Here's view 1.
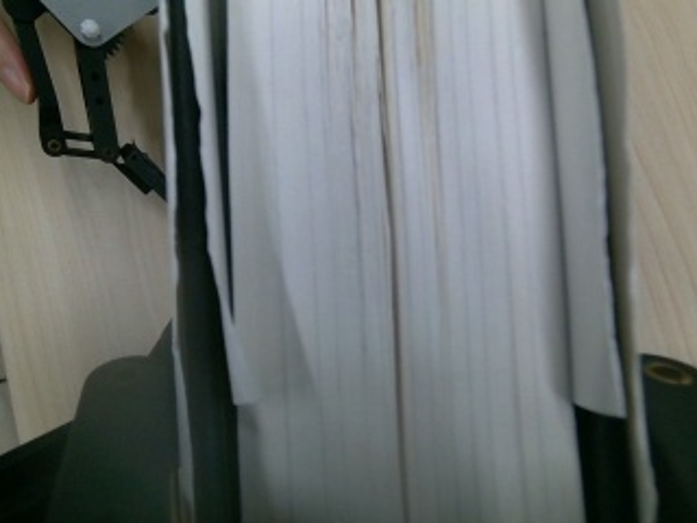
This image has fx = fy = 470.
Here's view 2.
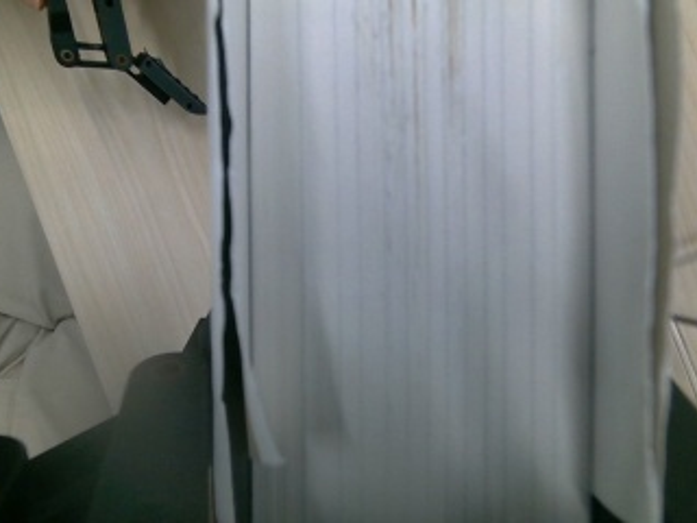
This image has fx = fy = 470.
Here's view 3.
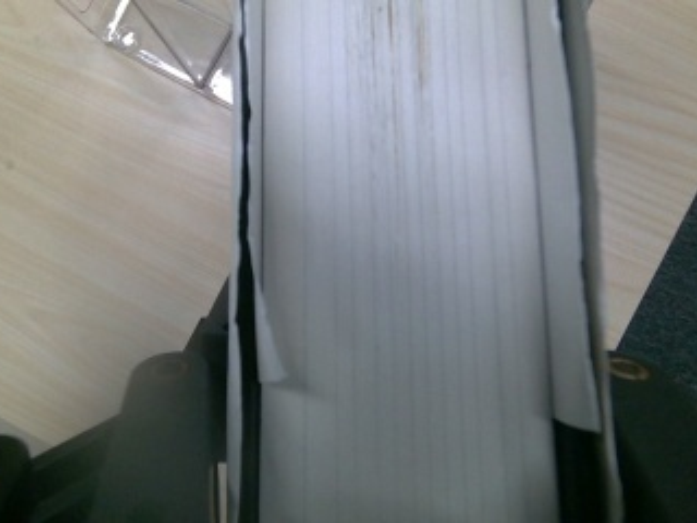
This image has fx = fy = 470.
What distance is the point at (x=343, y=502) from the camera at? 69 millimeters
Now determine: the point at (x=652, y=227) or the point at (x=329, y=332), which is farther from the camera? the point at (x=652, y=227)
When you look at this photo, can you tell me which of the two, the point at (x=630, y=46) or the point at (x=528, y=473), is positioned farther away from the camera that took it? the point at (x=630, y=46)
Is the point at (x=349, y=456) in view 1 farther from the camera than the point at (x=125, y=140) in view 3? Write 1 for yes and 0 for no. 0
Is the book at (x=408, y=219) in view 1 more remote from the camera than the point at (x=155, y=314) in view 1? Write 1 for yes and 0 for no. 0
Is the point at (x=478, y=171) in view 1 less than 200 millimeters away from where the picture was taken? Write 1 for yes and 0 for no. 1
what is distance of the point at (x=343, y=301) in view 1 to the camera 67 millimeters
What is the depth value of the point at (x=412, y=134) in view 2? 68 millimeters
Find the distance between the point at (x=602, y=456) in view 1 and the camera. 66 millimeters
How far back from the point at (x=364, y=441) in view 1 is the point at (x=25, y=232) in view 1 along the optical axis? 183 millimeters
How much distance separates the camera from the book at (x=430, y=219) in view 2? 68 millimeters
